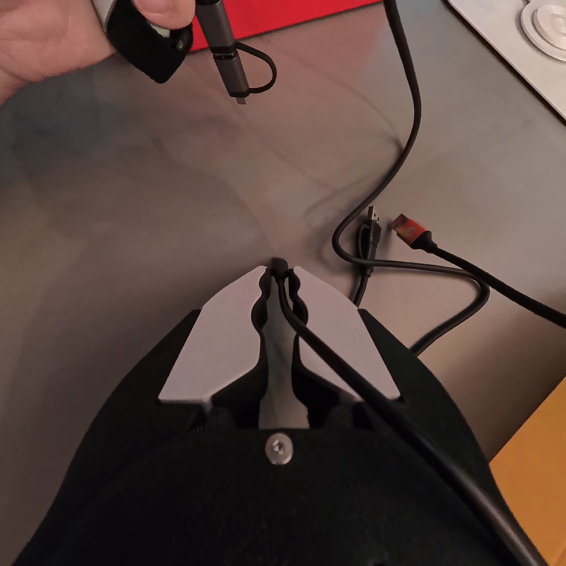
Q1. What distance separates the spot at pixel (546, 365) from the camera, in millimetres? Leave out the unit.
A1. 172

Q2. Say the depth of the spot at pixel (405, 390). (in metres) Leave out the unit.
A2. 0.066

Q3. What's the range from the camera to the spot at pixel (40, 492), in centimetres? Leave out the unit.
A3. 11.9

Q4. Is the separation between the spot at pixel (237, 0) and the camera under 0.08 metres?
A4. no

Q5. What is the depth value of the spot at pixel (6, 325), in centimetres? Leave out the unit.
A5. 13.4

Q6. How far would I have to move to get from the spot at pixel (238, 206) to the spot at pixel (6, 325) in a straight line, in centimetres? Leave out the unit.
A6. 15.2

